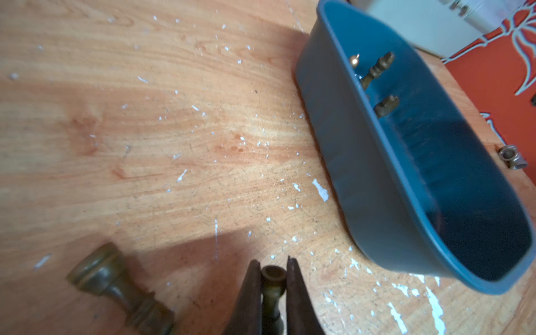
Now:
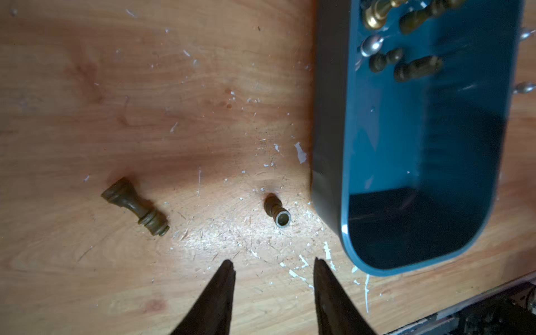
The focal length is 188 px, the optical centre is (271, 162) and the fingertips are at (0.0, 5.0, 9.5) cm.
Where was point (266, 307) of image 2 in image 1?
out of view
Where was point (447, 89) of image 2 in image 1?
[409, 120]
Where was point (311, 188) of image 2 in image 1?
[348, 227]
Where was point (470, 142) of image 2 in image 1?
[456, 147]
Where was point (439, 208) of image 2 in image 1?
[474, 217]
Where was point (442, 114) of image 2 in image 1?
[419, 138]
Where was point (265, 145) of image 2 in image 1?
[284, 185]
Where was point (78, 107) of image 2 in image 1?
[60, 161]
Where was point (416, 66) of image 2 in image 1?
[381, 106]
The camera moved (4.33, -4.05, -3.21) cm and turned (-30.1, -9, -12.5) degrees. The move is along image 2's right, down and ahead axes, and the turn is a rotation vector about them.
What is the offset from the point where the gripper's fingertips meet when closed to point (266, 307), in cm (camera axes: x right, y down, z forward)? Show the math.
Match in image 1: out of view, so can't triangulate
Depth ≈ 18.9 cm
Right of the camera ≈ -0.5 cm
Down from the camera ≈ 13.7 cm
From the fingertips = (right, down, depth) - fingertips = (-0.5, 13.7, 18.9) - (0.0, 5.0, 9.5) = (-0.5, 8.7, 9.4) cm
Between the fingers? no
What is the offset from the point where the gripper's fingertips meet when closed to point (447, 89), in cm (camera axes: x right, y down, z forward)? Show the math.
Match in image 1: (409, 120)
Lens distortion: small
With the camera's turn undone = (409, 120) rotated by (30.1, 9, 12.5) degrees = (537, 26)
Disparity in x = 537 - 447 = 90 px
Pixels from centre = 537 - 271 = 266 px
Depth = (focal length · move right - pixels from centre · move ahead) / disparity = (188 · 4.33 - 266 · (-3.21)) / 90 = (814.04 - (-853.86)) / 90 = 1667.9 / 90 = 18.5 cm
Right of the camera ≈ 17.4 cm
Down from the camera ≈ -6.7 cm
From the fingertips = (right, down, depth) - fingertips = (17.4, -6.7, 18.5) - (0.0, 5.0, 9.5) = (17.4, -11.7, 9.0) cm
Between the fingers? no
